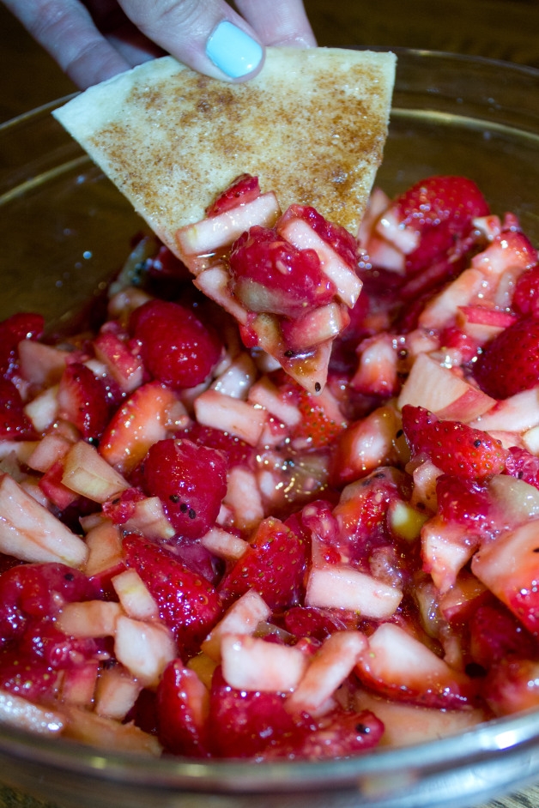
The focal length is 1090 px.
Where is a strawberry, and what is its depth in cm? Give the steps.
Location: (175, 593)
Opposite edges: (132, 534), (206, 635)
Size in pixels = sqrt((206 - 132)^2 + (635 - 534)^2) = 125 px
Actual size ≈ 2.3 cm
Distance = focal length * actual size / size in pixels = 1090 * 2.3 / 125 = 20.1 cm
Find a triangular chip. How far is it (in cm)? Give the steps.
Location: (265, 143)
Opposite edges: (142, 66), (360, 287)
Size in pixels = sqrt((360 - 142)^2 + (287 - 66)^2) = 310 px
Actual size ≈ 6.8 cm
Distance = focal length * actual size / size in pixels = 1090 * 6.8 / 310 = 23.9 cm
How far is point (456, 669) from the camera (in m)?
0.198
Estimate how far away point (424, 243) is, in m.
0.277
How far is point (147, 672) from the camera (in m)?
0.194
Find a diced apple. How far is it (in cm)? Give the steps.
Location: (226, 226)
Opposite edges: (178, 249), (277, 202)
Size in pixels = sqrt((277 - 178)^2 + (249 - 202)^2) = 110 px
Actual size ≈ 2.3 cm
Distance = focal length * actual size / size in pixels = 1090 * 2.3 / 110 = 22.8 cm
